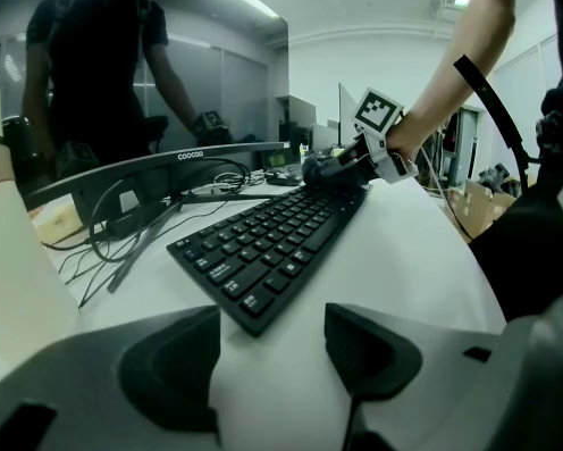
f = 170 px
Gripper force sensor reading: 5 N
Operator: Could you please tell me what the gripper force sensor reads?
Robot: The gripper force sensor reads 5 N.
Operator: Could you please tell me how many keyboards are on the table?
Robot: One
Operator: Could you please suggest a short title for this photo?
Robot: Gripper reaching toward a desktop workspace
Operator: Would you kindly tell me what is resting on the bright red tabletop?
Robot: The tabletop is actually white rather than red, and a keyboard is resting on it.
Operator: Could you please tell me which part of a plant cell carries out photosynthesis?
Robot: The chloroplast
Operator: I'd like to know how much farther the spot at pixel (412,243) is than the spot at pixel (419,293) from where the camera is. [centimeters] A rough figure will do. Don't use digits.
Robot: seven centimetres
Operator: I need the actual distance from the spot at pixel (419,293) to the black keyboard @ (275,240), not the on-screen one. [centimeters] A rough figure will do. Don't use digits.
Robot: fifteen centimetres
